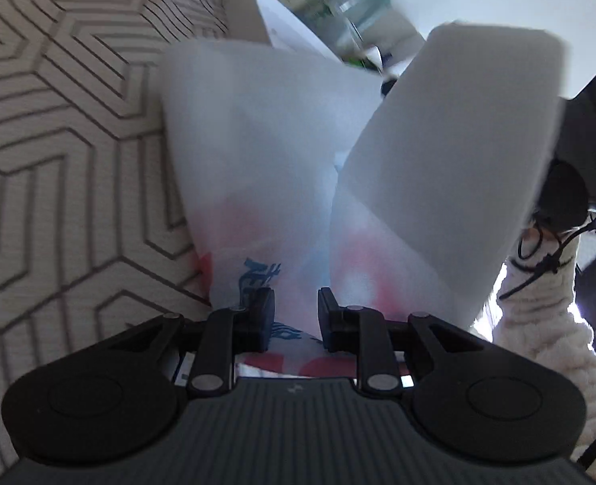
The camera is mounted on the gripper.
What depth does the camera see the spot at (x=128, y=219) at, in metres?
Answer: Close to 0.118 metres.
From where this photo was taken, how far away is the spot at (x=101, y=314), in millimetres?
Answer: I'd say 95 millimetres.
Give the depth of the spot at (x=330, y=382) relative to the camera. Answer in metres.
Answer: Maybe 0.063 metres.
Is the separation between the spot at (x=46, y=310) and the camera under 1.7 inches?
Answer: no
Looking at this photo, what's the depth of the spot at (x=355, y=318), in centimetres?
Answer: Maybe 10.3 centimetres.
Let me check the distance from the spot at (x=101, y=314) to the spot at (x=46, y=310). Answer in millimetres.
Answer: ~23 millimetres
